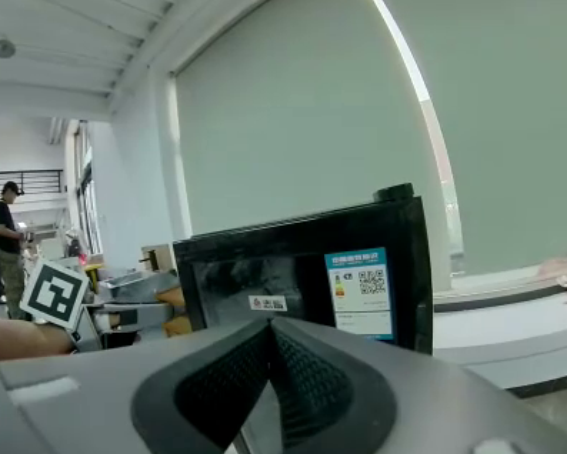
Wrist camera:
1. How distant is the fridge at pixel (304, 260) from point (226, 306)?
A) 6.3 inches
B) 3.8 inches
A
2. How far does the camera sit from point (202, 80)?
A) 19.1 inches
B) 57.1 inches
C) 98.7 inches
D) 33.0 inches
B
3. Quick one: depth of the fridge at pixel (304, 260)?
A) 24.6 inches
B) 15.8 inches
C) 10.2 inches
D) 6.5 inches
C
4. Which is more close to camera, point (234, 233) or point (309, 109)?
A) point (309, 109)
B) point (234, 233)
B
